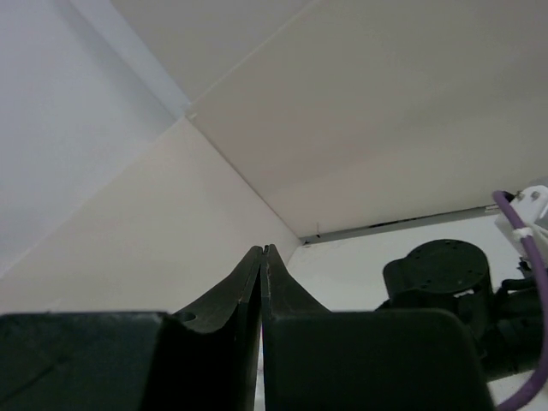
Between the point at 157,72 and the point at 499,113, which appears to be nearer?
the point at 499,113

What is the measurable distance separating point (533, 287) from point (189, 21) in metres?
0.867

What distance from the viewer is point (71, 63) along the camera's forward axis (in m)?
0.855

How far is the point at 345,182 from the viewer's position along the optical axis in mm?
916

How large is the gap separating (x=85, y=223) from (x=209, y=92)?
0.463 meters

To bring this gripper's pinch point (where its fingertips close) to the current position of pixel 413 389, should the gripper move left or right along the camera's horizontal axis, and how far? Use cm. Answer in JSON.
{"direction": "right", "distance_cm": 1.7}

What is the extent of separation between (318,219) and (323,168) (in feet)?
0.709

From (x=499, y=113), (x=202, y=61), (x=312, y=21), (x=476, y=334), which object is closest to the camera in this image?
(x=476, y=334)

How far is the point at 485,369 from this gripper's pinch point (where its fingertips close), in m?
0.213

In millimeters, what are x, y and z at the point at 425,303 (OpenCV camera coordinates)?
(103, 66, 231)

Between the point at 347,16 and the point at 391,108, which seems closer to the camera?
the point at 347,16

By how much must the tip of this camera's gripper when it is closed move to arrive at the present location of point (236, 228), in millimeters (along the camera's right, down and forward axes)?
(-115, 43, 903)

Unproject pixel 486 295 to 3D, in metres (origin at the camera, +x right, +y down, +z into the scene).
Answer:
(0.142, 0.059, 0.225)

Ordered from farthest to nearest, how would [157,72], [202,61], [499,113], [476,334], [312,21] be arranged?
1. [157,72]
2. [202,61]
3. [312,21]
4. [499,113]
5. [476,334]

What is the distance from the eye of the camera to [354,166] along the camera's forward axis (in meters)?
0.864

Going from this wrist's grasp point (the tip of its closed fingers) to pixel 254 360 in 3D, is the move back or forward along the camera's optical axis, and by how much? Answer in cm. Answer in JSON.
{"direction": "back", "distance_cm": 10.1}

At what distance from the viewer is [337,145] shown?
84.2 cm

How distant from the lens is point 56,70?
2.723 feet

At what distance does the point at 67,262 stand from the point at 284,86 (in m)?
0.639

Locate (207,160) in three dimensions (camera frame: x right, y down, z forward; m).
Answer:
(-0.206, -0.145, 1.027)

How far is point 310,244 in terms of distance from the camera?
1.135m

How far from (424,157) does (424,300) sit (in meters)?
0.596

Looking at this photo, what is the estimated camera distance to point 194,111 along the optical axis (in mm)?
1001

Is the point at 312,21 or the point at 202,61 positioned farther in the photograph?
the point at 202,61

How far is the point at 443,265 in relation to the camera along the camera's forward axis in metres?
0.233

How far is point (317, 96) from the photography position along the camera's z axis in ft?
2.549

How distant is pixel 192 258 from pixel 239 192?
26.2 centimetres
